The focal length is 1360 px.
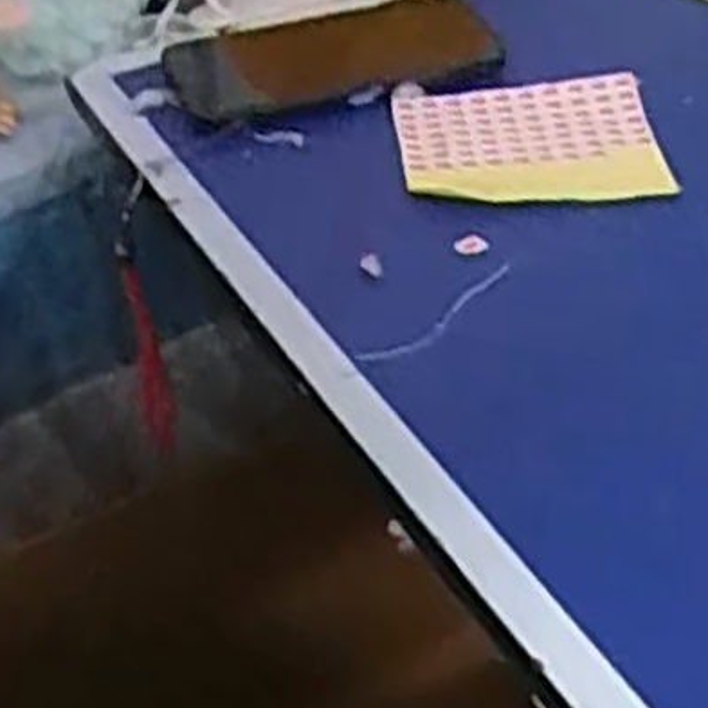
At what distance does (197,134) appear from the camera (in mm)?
646

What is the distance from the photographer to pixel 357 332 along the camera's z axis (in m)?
0.545

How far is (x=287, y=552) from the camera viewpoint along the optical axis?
2.794ft

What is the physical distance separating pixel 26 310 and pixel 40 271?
27 mm

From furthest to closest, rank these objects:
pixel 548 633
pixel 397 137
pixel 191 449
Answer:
pixel 191 449 → pixel 397 137 → pixel 548 633

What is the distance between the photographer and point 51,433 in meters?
0.766

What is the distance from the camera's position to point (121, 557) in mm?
833

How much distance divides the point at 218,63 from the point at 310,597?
1.169ft

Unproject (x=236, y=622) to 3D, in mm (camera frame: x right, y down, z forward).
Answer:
(-75, 171, 869)

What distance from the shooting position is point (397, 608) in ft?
2.830

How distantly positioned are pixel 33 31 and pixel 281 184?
0.625 ft

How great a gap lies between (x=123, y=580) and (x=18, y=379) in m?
0.168

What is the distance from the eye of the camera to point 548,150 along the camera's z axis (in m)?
0.655

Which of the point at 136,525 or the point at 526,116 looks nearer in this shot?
the point at 526,116

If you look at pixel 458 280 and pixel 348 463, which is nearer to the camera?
pixel 458 280

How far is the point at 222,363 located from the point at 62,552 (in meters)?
0.158

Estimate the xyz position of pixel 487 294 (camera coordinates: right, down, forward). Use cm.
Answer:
(5.5, -2.4, 55.7)

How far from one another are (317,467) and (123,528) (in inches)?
4.84

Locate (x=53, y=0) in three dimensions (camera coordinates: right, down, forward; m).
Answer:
(-0.155, -0.182, 0.710)

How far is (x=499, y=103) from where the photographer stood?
0.663 m

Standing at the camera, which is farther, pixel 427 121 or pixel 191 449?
pixel 191 449

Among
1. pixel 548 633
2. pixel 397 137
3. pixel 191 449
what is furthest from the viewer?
pixel 191 449

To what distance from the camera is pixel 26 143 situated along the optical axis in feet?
2.270
